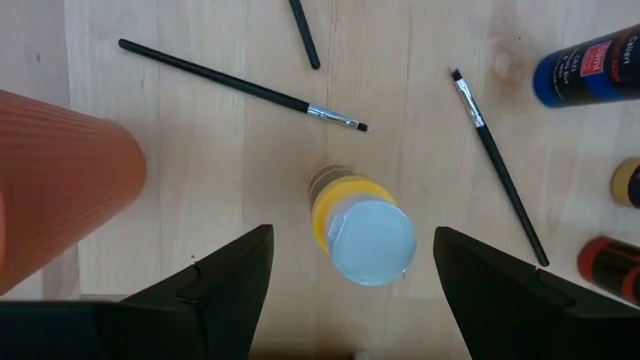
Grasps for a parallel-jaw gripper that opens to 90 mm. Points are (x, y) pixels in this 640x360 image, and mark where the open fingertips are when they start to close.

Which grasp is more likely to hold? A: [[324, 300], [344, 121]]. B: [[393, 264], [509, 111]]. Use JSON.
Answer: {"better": "A", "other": "slips"}

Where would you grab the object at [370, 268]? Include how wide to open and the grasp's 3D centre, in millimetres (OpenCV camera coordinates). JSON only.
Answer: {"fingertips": [[296, 258], [408, 174]], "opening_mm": 54, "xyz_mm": [12, 13, 127]}

